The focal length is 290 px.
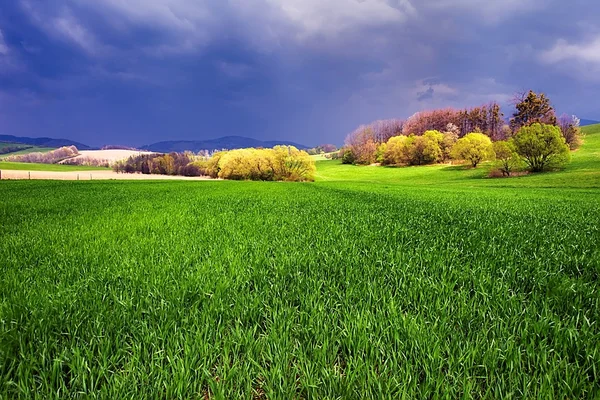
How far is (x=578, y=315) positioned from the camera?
2.73 m

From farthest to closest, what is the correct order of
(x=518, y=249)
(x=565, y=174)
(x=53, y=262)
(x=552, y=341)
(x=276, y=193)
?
(x=565, y=174), (x=276, y=193), (x=518, y=249), (x=53, y=262), (x=552, y=341)

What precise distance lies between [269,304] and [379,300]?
117 centimetres

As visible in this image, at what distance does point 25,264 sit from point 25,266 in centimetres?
8

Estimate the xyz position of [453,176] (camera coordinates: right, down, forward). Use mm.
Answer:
(35726, -5470, 68500)

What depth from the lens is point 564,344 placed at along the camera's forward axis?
91.4 inches

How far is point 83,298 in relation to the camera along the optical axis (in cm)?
319

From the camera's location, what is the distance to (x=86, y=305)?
9.86 feet

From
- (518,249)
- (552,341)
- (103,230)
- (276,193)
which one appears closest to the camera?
(552,341)

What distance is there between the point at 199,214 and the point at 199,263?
694 centimetres

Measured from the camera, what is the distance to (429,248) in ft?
18.0

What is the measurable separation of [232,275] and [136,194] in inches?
839

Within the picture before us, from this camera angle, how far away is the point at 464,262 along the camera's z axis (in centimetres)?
475

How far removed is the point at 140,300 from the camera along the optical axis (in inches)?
120

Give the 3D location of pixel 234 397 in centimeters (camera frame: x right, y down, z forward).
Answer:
(-41, 123, 183)

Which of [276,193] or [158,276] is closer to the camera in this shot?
[158,276]

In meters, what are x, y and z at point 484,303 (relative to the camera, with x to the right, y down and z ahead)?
(1.92, 1.08, 3.06)

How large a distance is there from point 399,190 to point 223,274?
31662 millimetres

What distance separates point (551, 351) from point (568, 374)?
11.3 inches

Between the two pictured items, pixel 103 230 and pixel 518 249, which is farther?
pixel 103 230

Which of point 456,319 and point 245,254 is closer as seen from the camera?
point 456,319

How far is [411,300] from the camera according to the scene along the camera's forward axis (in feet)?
10.5

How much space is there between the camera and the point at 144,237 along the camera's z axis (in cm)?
650
